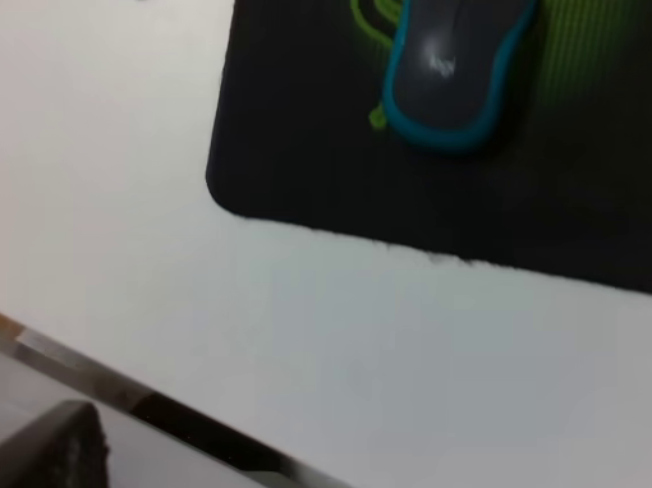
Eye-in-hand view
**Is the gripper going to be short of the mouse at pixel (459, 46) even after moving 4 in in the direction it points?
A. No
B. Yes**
B

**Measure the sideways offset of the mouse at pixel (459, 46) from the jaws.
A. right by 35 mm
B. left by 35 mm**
A

